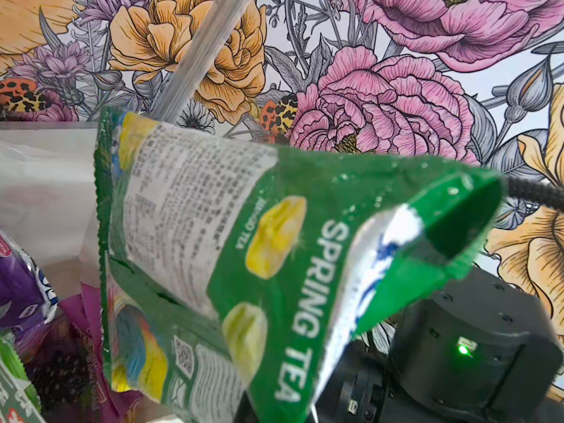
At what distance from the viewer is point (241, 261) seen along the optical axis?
77 millimetres

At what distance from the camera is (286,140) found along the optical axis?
0.640 meters

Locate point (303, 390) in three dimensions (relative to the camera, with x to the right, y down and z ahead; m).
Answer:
(0.004, 0.033, 0.065)

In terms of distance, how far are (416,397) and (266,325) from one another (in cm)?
15.5

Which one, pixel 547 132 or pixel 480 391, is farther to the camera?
pixel 547 132

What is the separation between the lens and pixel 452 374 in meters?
0.167

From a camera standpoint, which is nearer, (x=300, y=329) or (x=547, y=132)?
(x=300, y=329)

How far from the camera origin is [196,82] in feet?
2.369

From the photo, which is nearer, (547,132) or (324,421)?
(324,421)

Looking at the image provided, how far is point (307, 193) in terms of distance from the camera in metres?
0.074

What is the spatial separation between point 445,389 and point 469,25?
46.1 centimetres

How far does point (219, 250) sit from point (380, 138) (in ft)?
1.682

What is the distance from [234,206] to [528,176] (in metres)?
0.510

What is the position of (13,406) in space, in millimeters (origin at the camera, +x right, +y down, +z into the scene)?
(-164, 112, 198)

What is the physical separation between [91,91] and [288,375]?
69.3cm

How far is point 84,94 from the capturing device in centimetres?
61.0

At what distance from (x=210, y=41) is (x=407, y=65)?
15.09 inches

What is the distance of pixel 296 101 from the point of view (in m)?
0.613

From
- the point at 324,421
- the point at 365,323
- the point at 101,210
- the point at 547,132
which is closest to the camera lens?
the point at 365,323

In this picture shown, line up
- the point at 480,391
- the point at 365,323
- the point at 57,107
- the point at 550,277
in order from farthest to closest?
1. the point at 57,107
2. the point at 550,277
3. the point at 480,391
4. the point at 365,323

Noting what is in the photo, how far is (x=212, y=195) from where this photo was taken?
0.285ft

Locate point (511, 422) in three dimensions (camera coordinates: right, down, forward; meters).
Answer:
(0.118, 0.101, 0.173)

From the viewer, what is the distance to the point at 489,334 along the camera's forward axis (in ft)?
0.511
